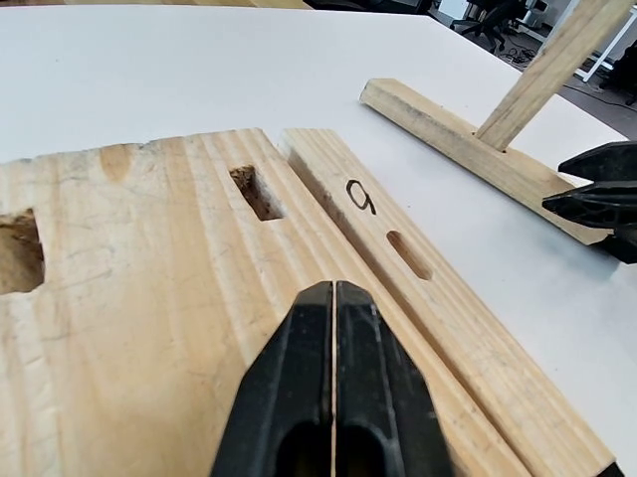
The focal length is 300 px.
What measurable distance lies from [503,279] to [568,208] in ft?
0.22

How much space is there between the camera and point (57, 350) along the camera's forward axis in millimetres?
89

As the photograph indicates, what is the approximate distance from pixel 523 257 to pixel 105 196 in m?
0.24

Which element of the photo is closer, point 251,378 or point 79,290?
point 251,378

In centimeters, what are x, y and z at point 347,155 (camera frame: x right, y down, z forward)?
(1.3, -6.7, 18.9)

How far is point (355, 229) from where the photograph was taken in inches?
5.93

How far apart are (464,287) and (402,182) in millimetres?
114

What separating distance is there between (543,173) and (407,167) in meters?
0.10

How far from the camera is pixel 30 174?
0.12 metres

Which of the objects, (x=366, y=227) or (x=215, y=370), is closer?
(x=215, y=370)

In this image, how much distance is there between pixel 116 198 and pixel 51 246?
0.03 meters

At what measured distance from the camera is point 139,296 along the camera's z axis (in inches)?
4.08

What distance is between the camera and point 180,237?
4.79 inches

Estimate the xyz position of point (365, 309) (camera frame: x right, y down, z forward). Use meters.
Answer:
(0.010, 0.012, 0.078)

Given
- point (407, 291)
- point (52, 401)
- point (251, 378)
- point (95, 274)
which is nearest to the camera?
point (251, 378)

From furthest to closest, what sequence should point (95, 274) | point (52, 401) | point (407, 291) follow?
point (407, 291) > point (95, 274) > point (52, 401)

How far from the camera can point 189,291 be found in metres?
0.11

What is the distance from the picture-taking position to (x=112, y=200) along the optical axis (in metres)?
0.12

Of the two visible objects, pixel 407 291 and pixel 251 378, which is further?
pixel 407 291

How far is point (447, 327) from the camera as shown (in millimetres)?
125

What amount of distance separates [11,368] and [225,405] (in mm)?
61

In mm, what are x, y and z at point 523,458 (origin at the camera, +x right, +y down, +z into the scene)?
(66, 67, 102)

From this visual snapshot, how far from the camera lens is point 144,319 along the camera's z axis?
9.9 cm
